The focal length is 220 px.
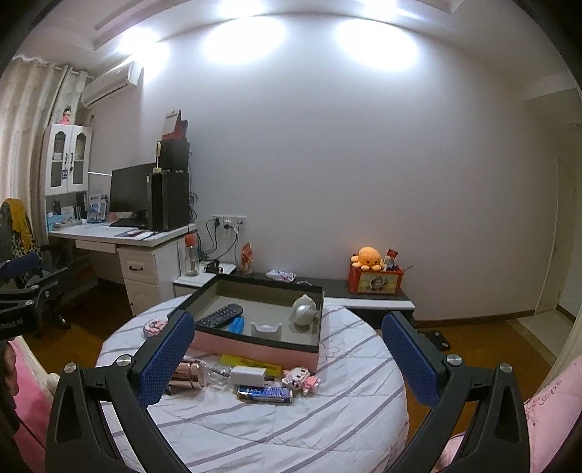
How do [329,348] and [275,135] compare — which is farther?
[275,135]

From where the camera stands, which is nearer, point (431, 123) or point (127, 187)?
point (431, 123)

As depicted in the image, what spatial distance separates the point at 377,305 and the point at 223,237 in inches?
42.26

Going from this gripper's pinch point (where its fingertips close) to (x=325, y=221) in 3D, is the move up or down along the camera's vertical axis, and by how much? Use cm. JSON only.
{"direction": "up", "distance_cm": 21.2}

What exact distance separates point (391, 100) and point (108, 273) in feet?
9.526

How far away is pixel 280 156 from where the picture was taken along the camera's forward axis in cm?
133.7

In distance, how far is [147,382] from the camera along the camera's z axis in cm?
5.8

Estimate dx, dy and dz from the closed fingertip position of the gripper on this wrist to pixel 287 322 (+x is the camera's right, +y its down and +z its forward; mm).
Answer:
(0, 121, 331)

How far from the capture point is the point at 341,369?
1.072 feet

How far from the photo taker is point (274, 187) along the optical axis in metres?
1.391

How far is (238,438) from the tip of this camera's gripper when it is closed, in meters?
0.210

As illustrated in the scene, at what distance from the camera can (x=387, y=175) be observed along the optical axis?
1.293m

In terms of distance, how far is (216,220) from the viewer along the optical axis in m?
1.478

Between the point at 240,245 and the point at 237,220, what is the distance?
173mm

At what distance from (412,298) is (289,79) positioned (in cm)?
180.3

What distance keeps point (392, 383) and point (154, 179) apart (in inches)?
55.37

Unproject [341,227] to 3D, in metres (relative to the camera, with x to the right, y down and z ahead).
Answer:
(0.351, -0.138, 1.412)

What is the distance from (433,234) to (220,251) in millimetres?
1527

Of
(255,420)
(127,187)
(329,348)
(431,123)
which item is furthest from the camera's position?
(127,187)

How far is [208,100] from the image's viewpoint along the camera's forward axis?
1273mm

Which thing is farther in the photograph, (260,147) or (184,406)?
(260,147)

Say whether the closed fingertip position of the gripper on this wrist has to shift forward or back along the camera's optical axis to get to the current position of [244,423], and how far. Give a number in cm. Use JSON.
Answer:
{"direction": "forward", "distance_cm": 8.9}

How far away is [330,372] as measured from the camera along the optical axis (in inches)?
12.65

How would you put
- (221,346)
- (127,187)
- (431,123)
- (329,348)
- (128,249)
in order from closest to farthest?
(221,346) < (329,348) < (128,249) < (431,123) < (127,187)

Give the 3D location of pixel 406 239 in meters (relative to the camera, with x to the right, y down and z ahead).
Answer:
(0.822, -0.064, 1.383)

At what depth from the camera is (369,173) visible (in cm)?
130.5

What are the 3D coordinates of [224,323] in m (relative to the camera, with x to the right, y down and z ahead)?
(-0.126, 0.151, 0.428)
